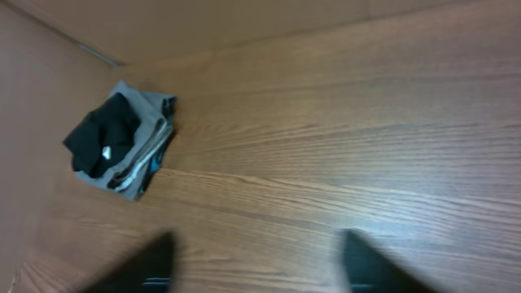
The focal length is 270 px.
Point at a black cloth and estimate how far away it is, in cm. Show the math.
Position in the image: (107, 127)
Endpoints: (72, 161), (135, 113)
Span in pixels = √((135 - 72)² + (161 - 113)²) = 79 px
Physical span ≈ 20.3 cm
Distance from the camera = focal length · physical span / span in pixels = 270 · 20.3 / 79 = 69.4 cm
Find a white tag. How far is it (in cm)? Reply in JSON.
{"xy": [106, 153], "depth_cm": 65.9}
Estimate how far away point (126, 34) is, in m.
0.790
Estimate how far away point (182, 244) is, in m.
0.569
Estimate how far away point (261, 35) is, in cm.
68.7
